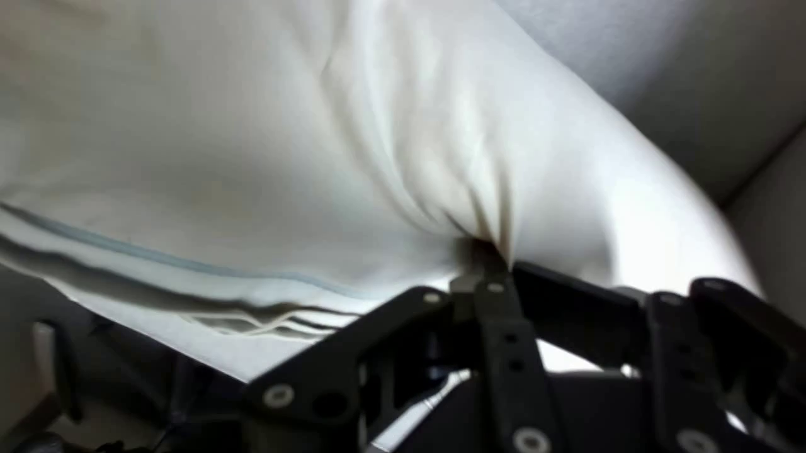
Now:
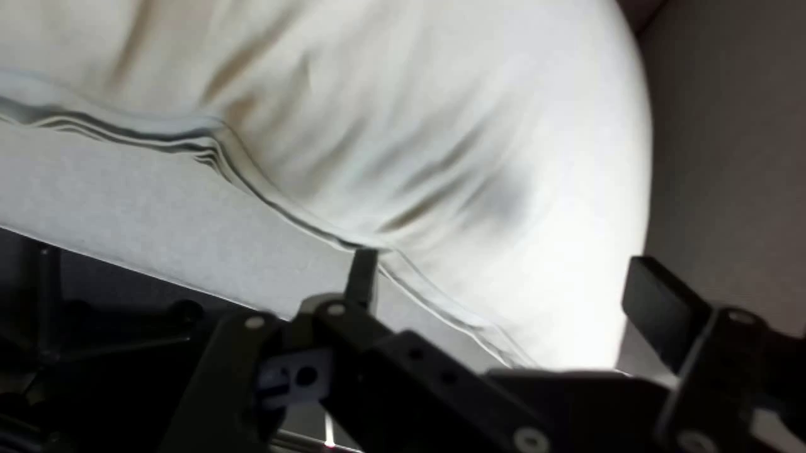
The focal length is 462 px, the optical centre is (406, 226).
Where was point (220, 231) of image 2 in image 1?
hidden
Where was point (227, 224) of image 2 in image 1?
hidden
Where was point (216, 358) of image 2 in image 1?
on the gripper
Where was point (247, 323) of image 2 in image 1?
on the gripper
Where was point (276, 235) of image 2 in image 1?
hidden
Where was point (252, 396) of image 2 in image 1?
on the gripper
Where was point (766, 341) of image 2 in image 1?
on the gripper
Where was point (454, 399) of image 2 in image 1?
on the gripper
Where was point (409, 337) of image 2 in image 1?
on the gripper
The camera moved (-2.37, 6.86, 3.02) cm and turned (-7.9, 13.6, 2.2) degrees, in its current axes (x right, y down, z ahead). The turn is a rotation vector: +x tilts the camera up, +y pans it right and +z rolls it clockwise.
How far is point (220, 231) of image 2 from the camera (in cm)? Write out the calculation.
Same point in image 1: hidden, so can't triangulate
Depth by eye ≈ 40.0 cm
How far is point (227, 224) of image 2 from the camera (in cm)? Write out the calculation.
Same point in image 1: hidden, so can't triangulate
Depth by eye ≈ 39.4 cm
